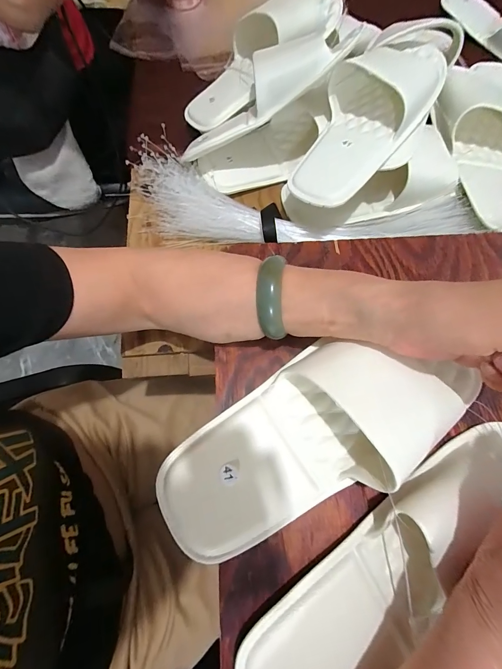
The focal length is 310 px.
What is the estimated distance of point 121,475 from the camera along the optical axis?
390 mm

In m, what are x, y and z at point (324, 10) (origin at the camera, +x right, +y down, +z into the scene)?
(0.094, -0.416, 0.404)

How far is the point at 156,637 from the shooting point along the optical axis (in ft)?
1.09

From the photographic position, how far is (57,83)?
1.654ft

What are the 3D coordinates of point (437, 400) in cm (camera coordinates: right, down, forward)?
(13.2, 4.7, 22.3)

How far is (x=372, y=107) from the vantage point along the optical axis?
0.36 m

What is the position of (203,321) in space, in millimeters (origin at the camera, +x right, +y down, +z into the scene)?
(-39, -10, 258)

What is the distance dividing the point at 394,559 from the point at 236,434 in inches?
5.42

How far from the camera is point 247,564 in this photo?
0.23m

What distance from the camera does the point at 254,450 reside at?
0.24m

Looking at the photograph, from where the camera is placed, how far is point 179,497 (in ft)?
0.75

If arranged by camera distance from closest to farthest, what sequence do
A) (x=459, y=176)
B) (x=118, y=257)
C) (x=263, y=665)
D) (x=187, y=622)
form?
(x=263, y=665), (x=118, y=257), (x=187, y=622), (x=459, y=176)

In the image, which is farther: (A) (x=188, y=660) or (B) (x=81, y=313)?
(A) (x=188, y=660)

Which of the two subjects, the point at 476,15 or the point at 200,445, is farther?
the point at 476,15

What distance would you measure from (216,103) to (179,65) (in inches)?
5.13

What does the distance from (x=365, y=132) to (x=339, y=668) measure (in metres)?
0.47

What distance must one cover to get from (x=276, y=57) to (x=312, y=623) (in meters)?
0.51

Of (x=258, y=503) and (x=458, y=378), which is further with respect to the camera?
(x=458, y=378)

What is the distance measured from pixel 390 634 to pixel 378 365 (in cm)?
17.1

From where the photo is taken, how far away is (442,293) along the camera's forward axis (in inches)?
7.55

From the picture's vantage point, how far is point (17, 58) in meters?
0.47

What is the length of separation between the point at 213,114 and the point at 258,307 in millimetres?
327

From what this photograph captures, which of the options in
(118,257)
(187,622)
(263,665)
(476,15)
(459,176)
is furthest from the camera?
(476,15)
